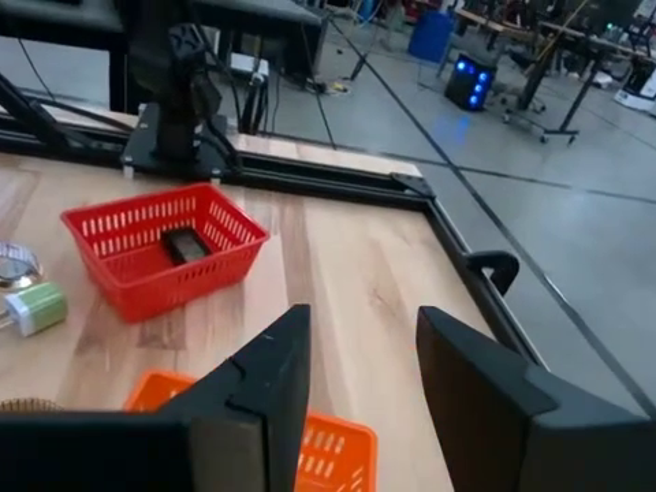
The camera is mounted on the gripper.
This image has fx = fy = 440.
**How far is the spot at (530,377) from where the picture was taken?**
0.068m

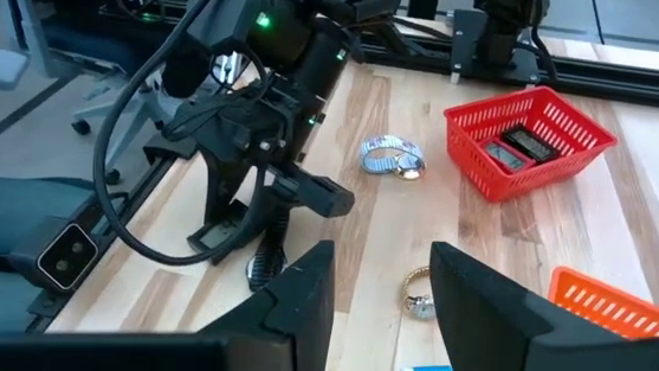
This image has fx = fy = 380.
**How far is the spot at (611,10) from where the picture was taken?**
2.881m

